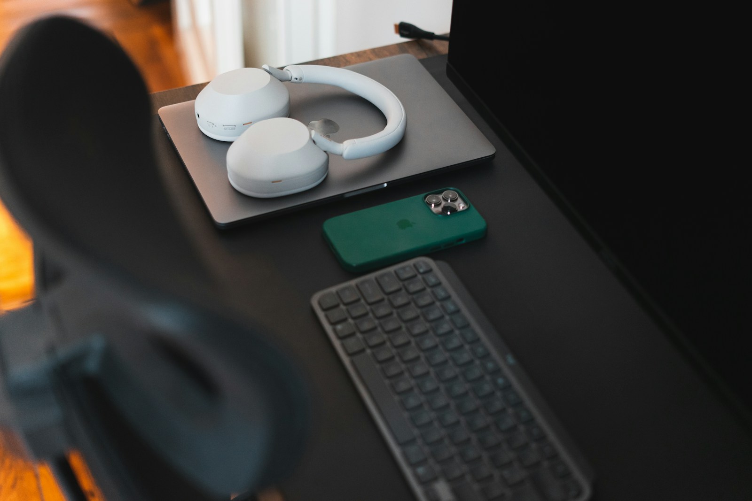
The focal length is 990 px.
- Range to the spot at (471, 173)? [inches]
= 40.0
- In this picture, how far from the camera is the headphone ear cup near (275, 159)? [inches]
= 36.8
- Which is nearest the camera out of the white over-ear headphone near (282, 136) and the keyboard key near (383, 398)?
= keyboard key
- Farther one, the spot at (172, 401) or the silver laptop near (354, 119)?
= silver laptop near (354, 119)
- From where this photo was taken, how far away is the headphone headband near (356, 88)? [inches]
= 41.9
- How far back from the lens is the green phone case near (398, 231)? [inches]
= 36.7
